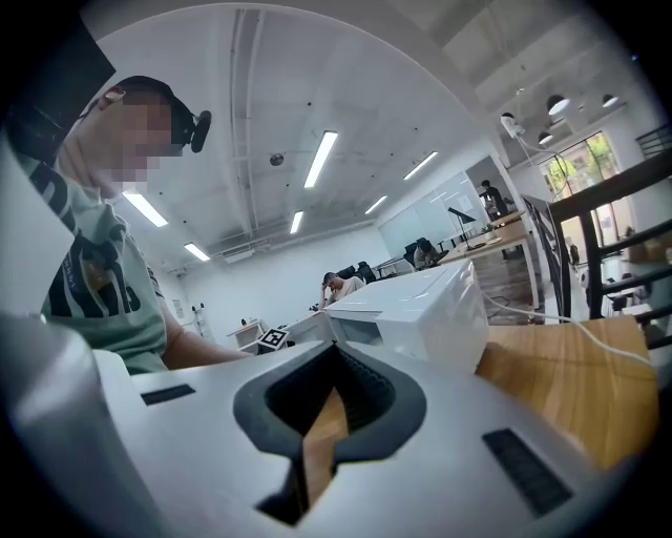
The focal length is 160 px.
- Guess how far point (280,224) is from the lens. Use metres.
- 5.382m
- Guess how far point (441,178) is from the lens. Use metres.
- 4.064m
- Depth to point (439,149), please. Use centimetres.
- 372.2cm
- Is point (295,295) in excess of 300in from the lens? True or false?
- false
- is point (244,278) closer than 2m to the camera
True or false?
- false
